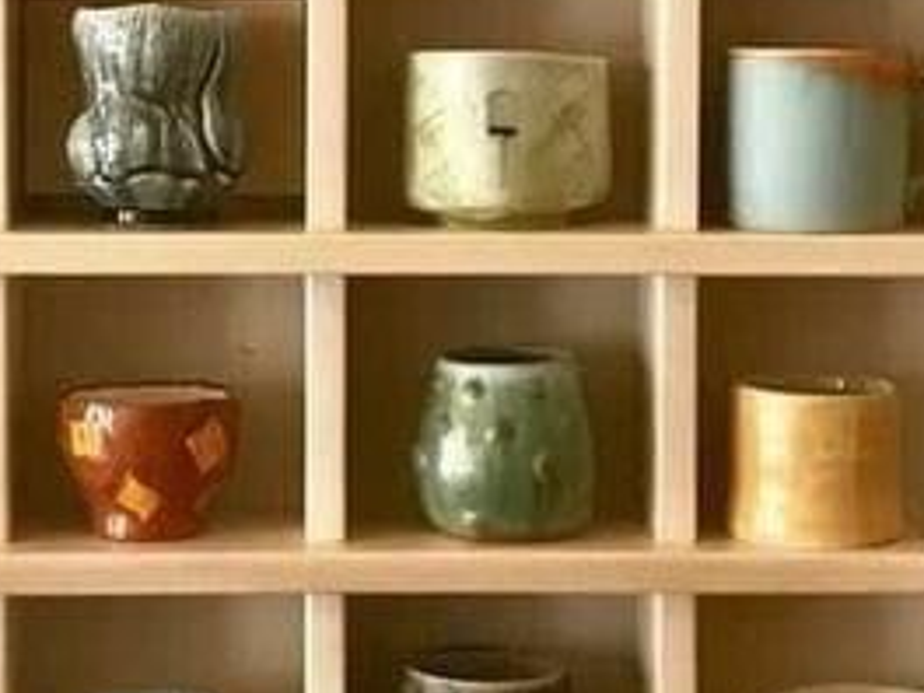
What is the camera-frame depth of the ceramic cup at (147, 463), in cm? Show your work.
Opposite edges: (57, 442), (237, 442)
Actual size across the line of sight: about 7.2 cm
Size in the image = 237 - 57 = 180 px
Focal length: about 2770 px
Distance = focal length * actual size / size in the image = 2770 * 7.2 / 180 = 110.8 cm
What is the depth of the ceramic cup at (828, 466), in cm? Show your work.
Opposite edges: (729, 466), (902, 466)
Actual size across the line of sight: about 6.9 cm
Size in the image = 902 - 729 = 173 px
Distance = focal length * actual size / size in the image = 2770 * 6.9 / 173 = 110.5 cm
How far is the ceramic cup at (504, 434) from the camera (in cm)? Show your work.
Opposite edges: (504, 348), (504, 543)
Actual size across the line of sight: about 7.7 cm
Size in the image = 543 - 348 = 195 px
Distance = focal length * actual size / size in the image = 2770 * 7.7 / 195 = 109.4 cm
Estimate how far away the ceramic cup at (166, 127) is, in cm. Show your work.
Opposite edges: (157, 1), (157, 224)
Actual size across the line of sight: about 8.7 cm
Size in the image = 224 - 1 = 223 px
Distance = focal length * actual size / size in the image = 2770 * 8.7 / 223 = 108.1 cm
